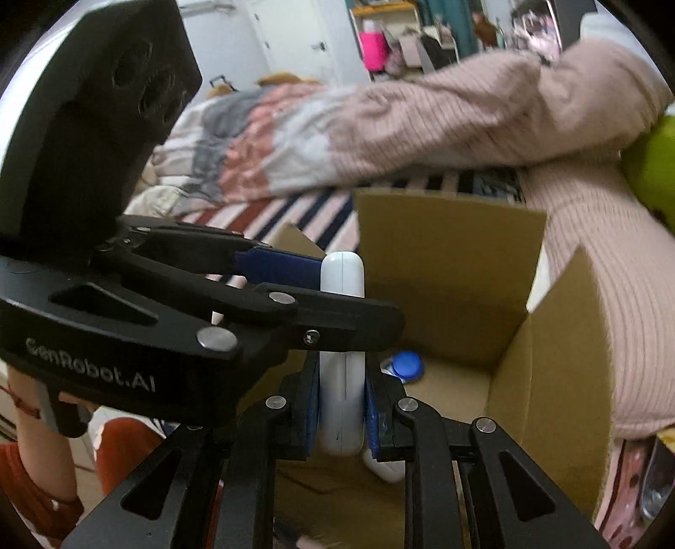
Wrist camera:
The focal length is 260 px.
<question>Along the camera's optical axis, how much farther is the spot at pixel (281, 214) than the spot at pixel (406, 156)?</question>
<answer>11.0 cm.</answer>
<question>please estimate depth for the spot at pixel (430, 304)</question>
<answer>18.9 cm.</answer>
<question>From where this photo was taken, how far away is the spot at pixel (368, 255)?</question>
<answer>18.8 cm.</answer>
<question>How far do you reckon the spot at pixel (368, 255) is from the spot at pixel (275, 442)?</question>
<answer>14.7 cm.</answer>
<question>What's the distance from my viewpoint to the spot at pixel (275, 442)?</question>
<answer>6.5 cm.</answer>
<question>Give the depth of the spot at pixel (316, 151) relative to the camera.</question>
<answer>46.5 cm.</answer>
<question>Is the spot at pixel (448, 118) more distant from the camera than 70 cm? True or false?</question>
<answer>False.</answer>
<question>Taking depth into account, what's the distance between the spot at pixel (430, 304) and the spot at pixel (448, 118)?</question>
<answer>32.3 cm.</answer>
